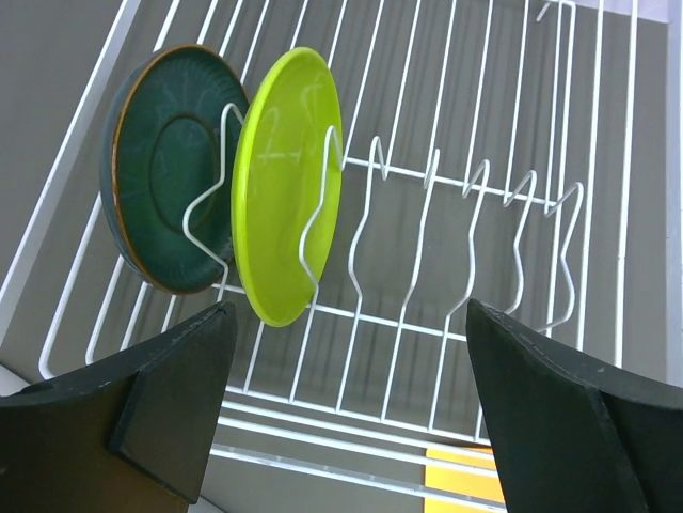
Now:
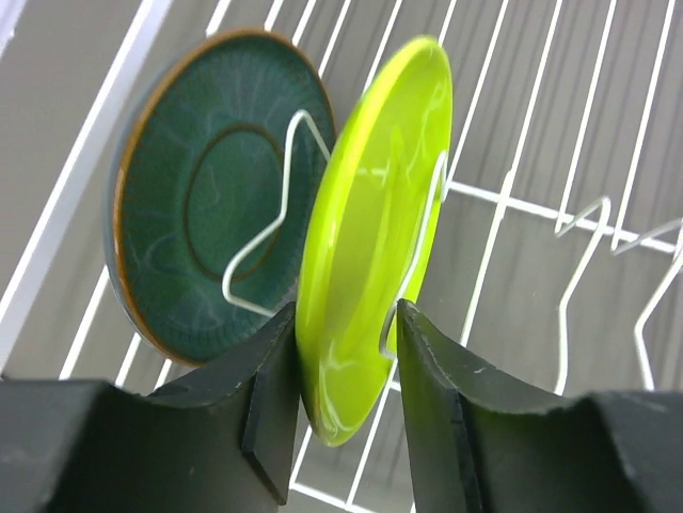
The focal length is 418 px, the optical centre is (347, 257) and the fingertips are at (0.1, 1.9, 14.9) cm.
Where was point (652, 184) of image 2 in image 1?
[492, 149]
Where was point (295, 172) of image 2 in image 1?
[228, 149]
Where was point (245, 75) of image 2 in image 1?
[185, 78]
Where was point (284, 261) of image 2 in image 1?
[225, 220]
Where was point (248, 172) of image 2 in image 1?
[190, 148]
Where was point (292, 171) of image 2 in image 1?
[227, 148]
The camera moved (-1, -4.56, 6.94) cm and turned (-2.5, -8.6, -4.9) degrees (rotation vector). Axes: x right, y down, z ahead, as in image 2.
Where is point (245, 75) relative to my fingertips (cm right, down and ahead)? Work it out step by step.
Same point in image 1: (185, 78)
Lens distortion: too large to triangulate
Depth: about 14.9 cm
Right of the camera = (x - centre x) * depth / focal length = (245 - 347) * 14.9 / 418 = -3.6 cm
Down from the camera = (y - centre y) * depth / focal length = (75 - 257) * 14.9 / 418 = -6.5 cm
Offset = (right, down, depth) - fingertips = (-3.6, -6.5, 14.9) - (0.1, 1.9, 14.9) = (-3.7, -8.4, 0.0) cm
Between the fingers? no
